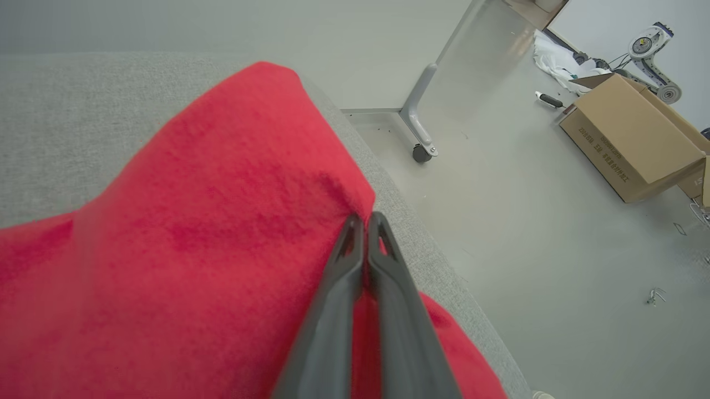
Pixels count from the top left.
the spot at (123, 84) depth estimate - 21.6 centimetres
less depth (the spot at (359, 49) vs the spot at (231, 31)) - The spot at (231, 31)
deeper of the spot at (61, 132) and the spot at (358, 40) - The spot at (358, 40)
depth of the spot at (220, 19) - 48.6 centimetres
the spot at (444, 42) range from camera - 75.0 centimetres
